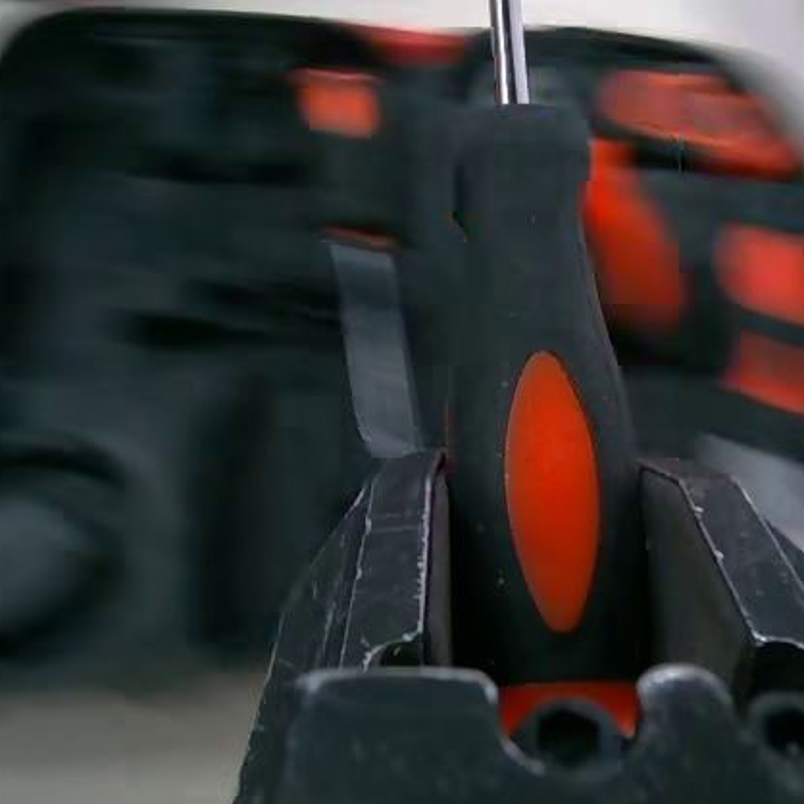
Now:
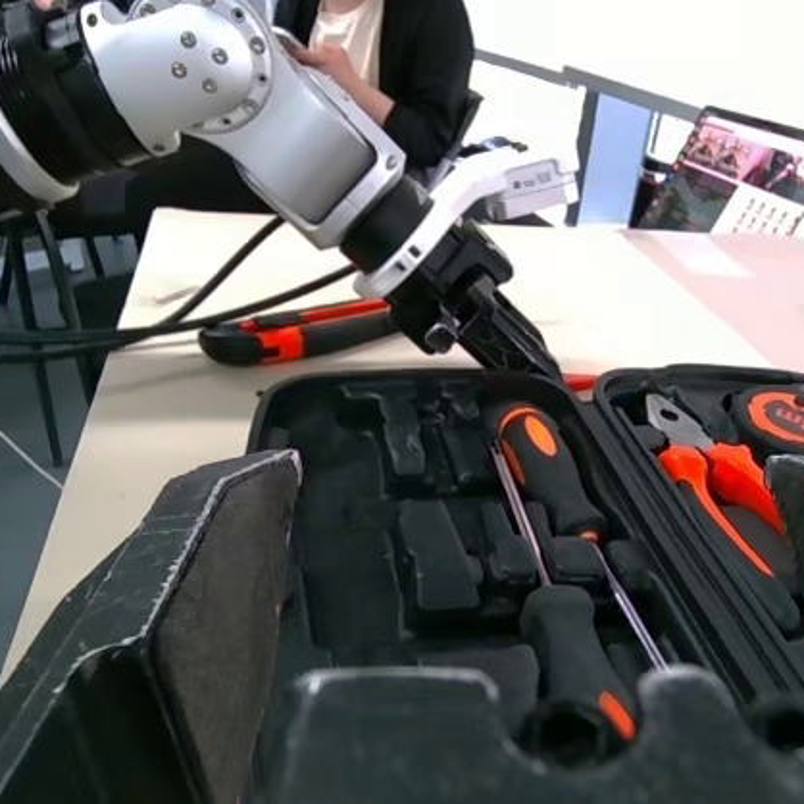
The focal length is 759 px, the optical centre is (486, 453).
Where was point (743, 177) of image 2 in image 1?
out of view
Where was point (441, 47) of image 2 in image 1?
out of view
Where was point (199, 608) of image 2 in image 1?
on the gripper
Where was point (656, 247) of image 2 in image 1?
out of view
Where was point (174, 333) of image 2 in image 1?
out of view
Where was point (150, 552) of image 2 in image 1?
on the gripper
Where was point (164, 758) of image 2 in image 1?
on the gripper
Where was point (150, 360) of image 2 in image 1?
out of view
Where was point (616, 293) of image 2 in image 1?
out of view
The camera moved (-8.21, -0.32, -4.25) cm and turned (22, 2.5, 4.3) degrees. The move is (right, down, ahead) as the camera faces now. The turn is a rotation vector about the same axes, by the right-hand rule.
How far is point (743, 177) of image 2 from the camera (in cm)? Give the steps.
In image 1: out of view, so can't triangulate
Depth by eye ≈ 94.5 cm
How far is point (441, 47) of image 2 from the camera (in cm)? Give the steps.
In image 1: out of view, so can't triangulate
Depth by eye ≈ 117.0 cm
